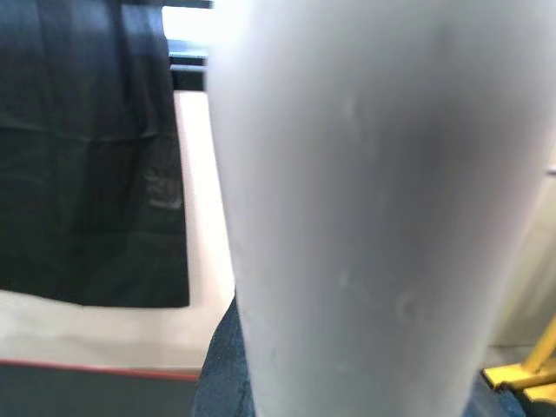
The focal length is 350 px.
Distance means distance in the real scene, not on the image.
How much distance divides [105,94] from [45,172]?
0.579ft

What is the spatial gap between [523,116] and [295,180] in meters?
0.062

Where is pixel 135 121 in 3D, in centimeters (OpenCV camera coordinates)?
(-23.8, -14.2, 59.0)

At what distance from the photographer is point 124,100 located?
57.4 centimetres

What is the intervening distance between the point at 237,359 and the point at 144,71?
0.591 metres

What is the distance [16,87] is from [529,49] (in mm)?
687

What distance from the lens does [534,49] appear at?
6.1cm

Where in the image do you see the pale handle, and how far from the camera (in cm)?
(347,209), 4.2 cm

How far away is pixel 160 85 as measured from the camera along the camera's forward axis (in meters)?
0.568

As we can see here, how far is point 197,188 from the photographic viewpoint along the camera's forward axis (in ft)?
2.205

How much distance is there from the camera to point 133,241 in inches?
26.94

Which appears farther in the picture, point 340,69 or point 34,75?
point 34,75

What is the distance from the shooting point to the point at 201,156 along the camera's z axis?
0.640 meters

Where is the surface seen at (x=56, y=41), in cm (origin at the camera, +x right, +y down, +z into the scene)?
(-33.0, -24.6, 52.8)

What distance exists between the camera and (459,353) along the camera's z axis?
0.057m

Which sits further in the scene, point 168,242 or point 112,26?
point 168,242

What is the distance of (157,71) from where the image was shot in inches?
22.09

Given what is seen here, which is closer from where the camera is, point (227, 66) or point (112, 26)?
point (227, 66)
